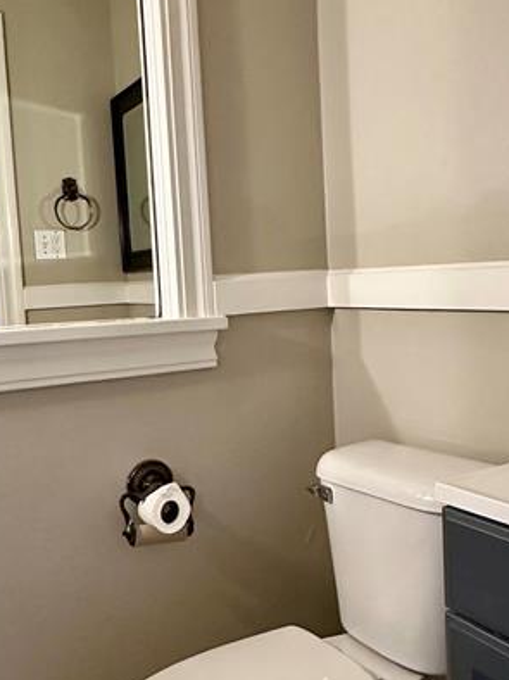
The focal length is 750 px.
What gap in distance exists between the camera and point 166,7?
1.60 meters

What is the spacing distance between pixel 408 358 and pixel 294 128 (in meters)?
0.61

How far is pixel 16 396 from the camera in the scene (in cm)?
150

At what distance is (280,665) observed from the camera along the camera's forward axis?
1.28 metres

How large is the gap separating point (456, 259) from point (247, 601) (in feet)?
3.08

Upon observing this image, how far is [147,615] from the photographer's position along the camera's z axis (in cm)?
165

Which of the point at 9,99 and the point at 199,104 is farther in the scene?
the point at 9,99

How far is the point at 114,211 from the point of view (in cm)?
190

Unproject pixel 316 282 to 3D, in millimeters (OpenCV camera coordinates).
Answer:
(152, -138, 1800)

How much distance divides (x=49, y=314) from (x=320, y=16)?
0.94m

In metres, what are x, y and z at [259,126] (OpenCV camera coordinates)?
(0.02, -0.49, 1.73)

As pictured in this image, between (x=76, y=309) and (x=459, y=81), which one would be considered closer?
(x=459, y=81)

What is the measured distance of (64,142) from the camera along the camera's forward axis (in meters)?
1.95

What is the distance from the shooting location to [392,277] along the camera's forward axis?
160 centimetres

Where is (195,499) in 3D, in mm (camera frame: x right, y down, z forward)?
(-129, 360, 1691)

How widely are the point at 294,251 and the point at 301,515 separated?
0.64 m

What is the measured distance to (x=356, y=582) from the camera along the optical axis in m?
1.37

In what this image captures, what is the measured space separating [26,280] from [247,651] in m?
1.02

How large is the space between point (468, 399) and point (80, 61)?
130 cm

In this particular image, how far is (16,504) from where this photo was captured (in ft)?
4.96

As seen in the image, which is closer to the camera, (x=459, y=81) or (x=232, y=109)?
(x=459, y=81)
